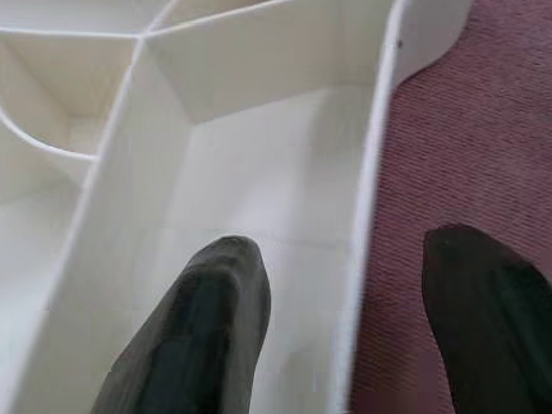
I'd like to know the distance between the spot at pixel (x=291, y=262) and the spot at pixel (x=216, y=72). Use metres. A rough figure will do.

0.06 m

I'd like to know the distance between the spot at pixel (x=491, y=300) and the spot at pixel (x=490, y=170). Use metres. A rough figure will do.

0.08 m

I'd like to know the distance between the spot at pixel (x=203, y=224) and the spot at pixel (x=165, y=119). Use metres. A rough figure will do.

0.03 m

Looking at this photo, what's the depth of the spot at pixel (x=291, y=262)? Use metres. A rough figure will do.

0.14 m

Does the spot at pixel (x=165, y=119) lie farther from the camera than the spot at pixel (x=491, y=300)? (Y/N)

Y

